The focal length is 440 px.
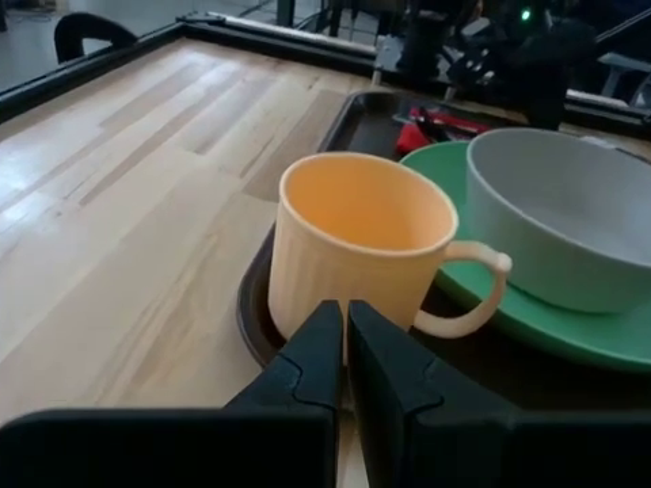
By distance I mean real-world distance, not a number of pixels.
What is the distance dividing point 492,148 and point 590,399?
19.4 cm

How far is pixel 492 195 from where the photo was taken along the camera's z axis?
0.889 feet

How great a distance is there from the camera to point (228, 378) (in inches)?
8.98

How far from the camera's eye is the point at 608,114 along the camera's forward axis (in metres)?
0.639

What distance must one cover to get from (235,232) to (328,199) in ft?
0.345

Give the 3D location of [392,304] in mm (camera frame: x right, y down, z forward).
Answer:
(32, 29, 215)

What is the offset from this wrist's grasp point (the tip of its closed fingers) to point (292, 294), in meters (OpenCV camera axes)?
(-0.023, 0.006, 0.111)

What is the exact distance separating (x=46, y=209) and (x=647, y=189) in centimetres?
43.6

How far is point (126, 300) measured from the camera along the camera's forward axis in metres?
0.257

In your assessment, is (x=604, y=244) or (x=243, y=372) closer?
(x=243, y=372)

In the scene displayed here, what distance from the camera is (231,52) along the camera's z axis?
659 mm

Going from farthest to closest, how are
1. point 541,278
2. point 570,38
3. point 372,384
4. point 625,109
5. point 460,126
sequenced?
point 625,109 > point 460,126 > point 570,38 > point 541,278 > point 372,384

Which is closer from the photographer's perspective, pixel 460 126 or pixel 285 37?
pixel 460 126

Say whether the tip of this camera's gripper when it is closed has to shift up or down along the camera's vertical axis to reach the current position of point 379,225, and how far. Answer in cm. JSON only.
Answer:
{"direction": "up", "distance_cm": 3.0}

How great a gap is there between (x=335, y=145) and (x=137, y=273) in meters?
0.249

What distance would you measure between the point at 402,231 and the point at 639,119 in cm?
58.3

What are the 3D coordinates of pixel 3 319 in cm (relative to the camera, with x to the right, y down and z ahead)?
(-17.7, 4.1, 23.2)

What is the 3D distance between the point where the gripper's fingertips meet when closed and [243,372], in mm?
141

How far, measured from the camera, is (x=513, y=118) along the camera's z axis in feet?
2.033

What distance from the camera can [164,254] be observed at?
0.293 metres

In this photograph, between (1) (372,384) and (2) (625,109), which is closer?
(1) (372,384)

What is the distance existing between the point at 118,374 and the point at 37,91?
35.5 cm

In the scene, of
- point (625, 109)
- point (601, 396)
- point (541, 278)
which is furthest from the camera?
point (625, 109)

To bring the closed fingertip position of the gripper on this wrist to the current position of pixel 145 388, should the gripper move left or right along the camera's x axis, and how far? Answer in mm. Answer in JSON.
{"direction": "left", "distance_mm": 96}

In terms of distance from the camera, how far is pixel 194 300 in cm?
26.6

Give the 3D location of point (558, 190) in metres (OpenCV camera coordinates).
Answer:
(0.186, -0.043, 0.357)

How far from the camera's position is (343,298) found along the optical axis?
206 mm
